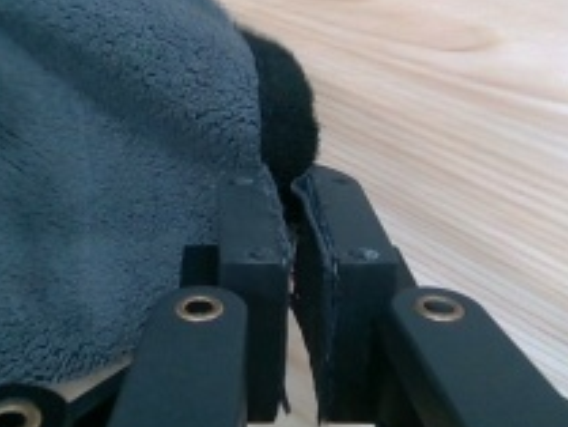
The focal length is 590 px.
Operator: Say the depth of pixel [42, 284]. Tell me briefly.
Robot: 12.0 cm.
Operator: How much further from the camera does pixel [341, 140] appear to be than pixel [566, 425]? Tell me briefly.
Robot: Close to 10.9 cm.
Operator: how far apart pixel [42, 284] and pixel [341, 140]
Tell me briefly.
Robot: Estimated: 8.7 cm.
